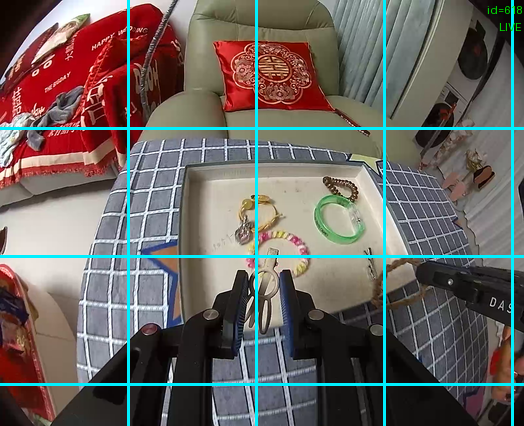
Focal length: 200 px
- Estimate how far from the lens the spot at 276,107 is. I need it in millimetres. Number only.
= 614
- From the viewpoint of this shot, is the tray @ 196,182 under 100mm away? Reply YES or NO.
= NO
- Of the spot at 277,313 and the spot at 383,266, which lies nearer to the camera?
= spot at 277,313
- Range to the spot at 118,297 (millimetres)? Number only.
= 179
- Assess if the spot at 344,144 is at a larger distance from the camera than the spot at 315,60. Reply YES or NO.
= NO
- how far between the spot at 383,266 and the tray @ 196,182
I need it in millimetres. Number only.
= 292
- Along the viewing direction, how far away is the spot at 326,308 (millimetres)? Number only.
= 207
